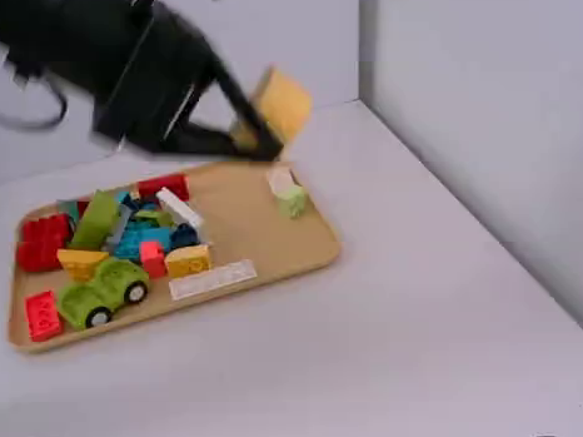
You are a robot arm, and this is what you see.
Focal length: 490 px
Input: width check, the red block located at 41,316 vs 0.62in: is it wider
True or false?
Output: true
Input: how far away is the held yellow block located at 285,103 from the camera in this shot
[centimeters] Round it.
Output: 29cm from the camera.
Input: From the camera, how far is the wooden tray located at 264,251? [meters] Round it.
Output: That's 0.59m.
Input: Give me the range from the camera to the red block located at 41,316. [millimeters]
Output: That's 527mm.
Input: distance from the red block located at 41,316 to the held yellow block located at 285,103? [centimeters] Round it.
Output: Around 38cm.
